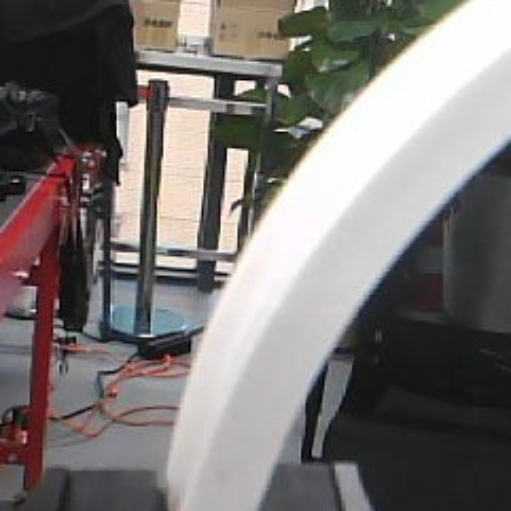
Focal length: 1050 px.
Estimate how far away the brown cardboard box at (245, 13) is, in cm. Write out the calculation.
True size ≈ 20.8 cm
Edge pixels: (215, 12), (281, 15)
Size in the image = √((281 - 215)² + (15 - 12)²) = 66 px
Distance = focal length · true size / size in the image = 1050 · 20.8 / 66 = 330.9 cm
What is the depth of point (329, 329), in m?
0.084
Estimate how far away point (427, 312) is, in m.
2.021
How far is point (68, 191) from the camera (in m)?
2.213
